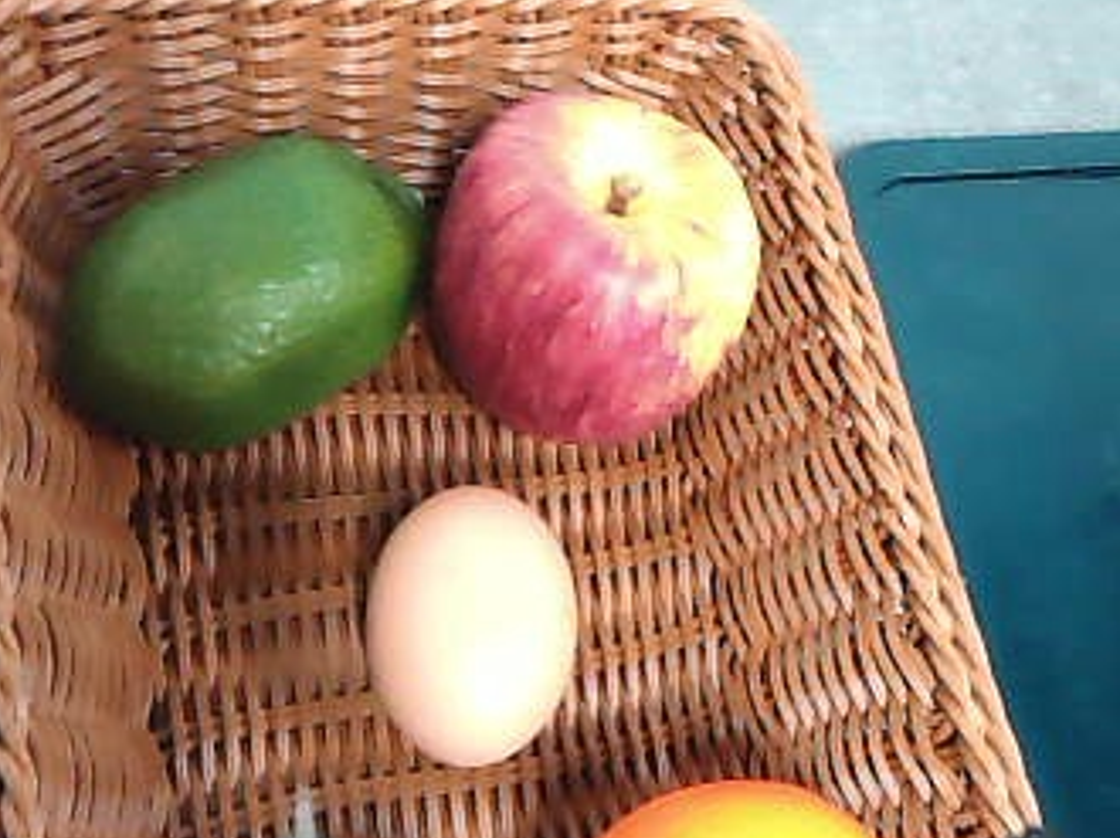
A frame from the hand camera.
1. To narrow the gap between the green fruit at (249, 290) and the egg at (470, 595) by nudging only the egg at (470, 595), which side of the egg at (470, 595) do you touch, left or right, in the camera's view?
right
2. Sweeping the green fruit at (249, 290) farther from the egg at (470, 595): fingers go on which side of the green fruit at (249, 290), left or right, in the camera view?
right
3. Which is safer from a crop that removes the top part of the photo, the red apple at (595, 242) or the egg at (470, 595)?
the egg
